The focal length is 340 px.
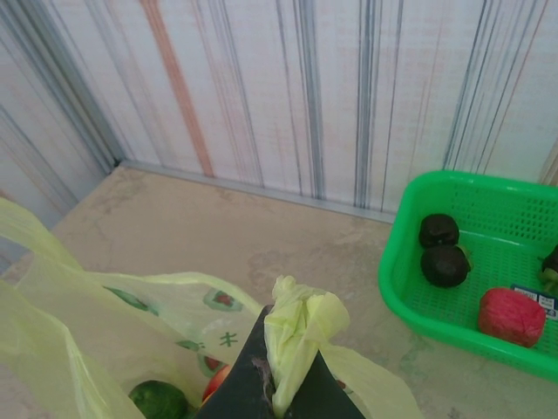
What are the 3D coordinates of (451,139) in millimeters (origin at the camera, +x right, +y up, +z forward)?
(252, 98, 493)

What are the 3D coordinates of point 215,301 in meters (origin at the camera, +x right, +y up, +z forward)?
(-0.046, -0.070, 0.257)

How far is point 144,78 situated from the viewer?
0.667 m

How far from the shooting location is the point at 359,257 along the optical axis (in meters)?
0.558

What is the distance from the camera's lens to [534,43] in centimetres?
37.6

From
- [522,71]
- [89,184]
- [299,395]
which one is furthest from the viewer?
[89,184]

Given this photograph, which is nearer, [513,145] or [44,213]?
[513,145]

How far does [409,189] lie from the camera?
51.4 centimetres

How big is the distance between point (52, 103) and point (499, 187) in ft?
2.849

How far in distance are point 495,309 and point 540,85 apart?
269 mm

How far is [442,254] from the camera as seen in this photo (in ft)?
1.551

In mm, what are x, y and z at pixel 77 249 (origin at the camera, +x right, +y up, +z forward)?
(-391, -82, 668)

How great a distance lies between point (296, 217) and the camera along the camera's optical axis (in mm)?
640

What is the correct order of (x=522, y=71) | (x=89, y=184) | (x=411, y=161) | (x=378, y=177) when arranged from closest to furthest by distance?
(x=522, y=71), (x=411, y=161), (x=378, y=177), (x=89, y=184)

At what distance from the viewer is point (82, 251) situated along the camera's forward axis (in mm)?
661

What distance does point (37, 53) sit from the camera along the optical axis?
683 millimetres

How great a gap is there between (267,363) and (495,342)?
381mm

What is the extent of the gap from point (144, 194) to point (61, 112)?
0.862 ft

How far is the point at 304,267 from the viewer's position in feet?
1.839

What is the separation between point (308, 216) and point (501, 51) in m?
0.373

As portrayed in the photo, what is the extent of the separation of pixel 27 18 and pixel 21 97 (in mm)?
147

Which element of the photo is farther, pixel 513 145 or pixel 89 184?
pixel 89 184

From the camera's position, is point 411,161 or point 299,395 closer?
point 299,395
